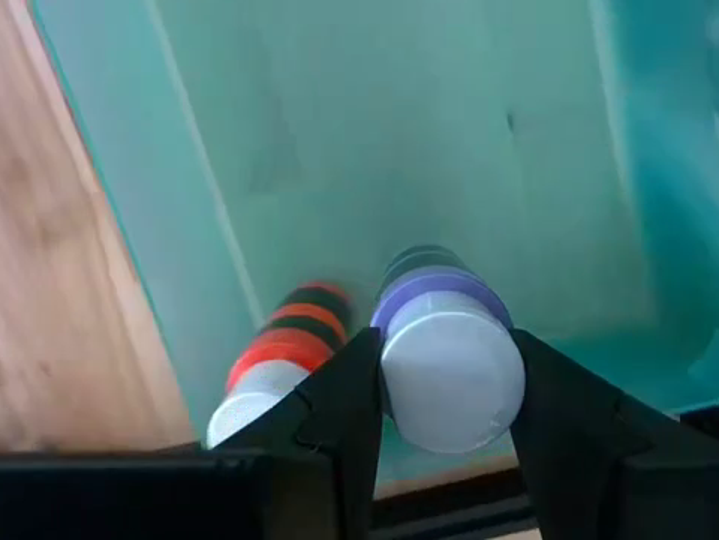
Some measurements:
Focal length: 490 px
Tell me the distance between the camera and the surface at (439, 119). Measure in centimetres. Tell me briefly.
Around 20.1 cm.
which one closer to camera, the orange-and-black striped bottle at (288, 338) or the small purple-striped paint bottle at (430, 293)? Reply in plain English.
The small purple-striped paint bottle, by the look of it.
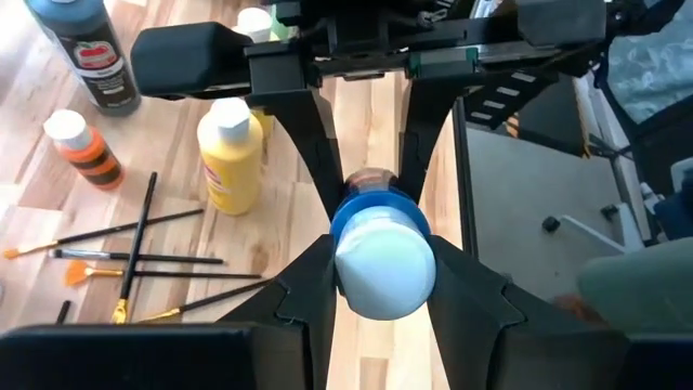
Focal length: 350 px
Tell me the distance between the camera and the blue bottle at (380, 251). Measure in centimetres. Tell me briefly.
Around 8.9 cm.
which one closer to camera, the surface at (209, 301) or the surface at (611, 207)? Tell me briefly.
The surface at (209, 301), by the look of it.
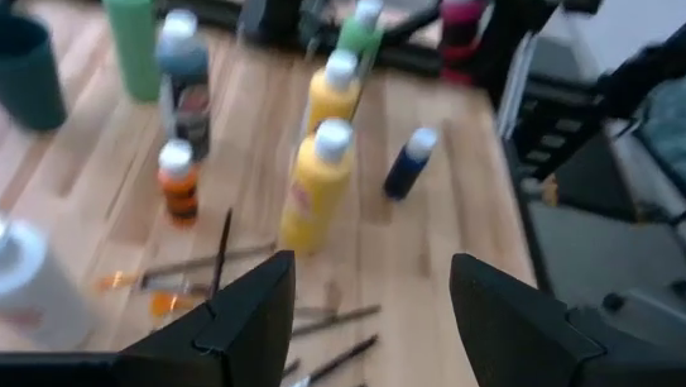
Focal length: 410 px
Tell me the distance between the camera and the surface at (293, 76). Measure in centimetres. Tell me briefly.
Around 61.9 cm.
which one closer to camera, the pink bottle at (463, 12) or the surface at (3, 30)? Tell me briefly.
The pink bottle at (463, 12), by the look of it.
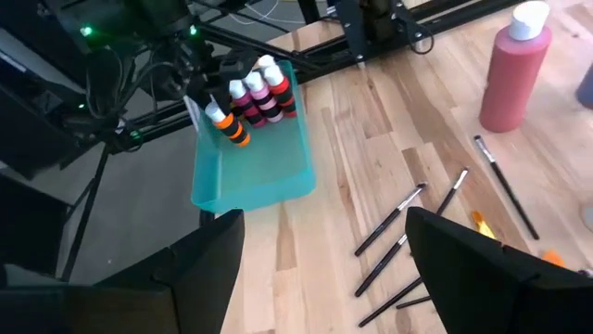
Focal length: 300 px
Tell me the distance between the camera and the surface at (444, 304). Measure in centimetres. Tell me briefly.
Around 8.5 cm.
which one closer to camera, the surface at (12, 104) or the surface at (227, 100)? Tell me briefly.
The surface at (227, 100), by the look of it.
